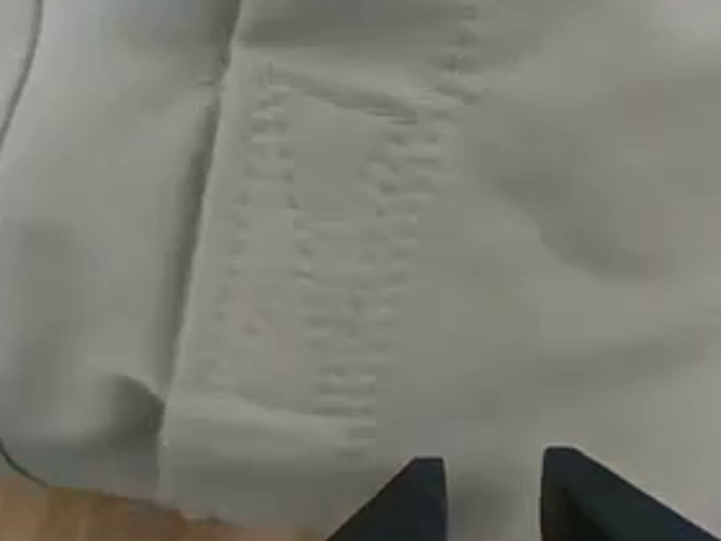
For the log: distance between the hem @ column 292, row 431 and the spot at column 235, row 369?
0.011 meters

Tell me the distance from the camera to the hem @ column 292, row 431.
0.114 meters

depth of the spot at column 675, row 109
0.105 meters

I'm wondering how far the spot at column 663, row 253 is from the spot at column 315, row 132.
0.048 meters

How far from the camera would you say the spot at column 292, row 490 is?
0.118 meters

The spot at column 235, row 369: more than 0.07 meters from the lens or not? True or false?
true

